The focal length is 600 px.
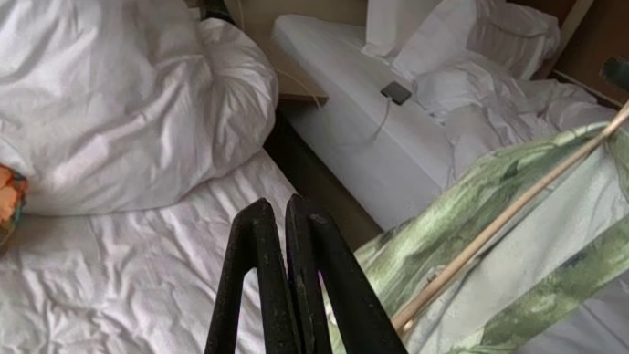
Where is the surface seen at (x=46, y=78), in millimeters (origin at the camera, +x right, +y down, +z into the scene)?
(-362, -135, 766)

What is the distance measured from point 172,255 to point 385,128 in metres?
0.967

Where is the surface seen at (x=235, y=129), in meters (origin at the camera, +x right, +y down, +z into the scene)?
(-0.148, -0.086, 1.072)

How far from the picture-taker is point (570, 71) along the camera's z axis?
2853mm

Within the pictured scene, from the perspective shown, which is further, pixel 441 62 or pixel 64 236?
pixel 441 62

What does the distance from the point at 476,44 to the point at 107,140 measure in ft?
4.783

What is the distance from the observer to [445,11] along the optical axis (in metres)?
1.958

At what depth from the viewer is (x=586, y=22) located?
9.225 feet

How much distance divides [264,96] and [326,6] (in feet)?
3.599

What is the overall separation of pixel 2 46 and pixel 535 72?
6.967 ft

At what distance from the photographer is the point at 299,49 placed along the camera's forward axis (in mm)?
1980

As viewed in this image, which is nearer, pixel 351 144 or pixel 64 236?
pixel 64 236

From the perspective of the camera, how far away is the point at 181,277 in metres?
0.847

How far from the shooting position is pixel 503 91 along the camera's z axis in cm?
180.6

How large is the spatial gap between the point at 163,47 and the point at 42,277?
40.4 centimetres

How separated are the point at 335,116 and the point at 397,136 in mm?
236

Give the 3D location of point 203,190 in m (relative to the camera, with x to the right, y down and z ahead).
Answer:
(-0.202, 0.023, 1.042)

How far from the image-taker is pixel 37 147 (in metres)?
0.766

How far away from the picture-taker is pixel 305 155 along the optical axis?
6.500 feet

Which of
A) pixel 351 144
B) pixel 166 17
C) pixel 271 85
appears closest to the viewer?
pixel 166 17

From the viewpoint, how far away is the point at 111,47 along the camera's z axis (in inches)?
32.17

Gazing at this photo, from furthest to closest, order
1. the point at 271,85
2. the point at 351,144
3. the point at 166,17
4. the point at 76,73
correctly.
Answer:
1. the point at 351,144
2. the point at 271,85
3. the point at 166,17
4. the point at 76,73

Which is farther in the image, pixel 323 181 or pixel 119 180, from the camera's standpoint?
pixel 323 181
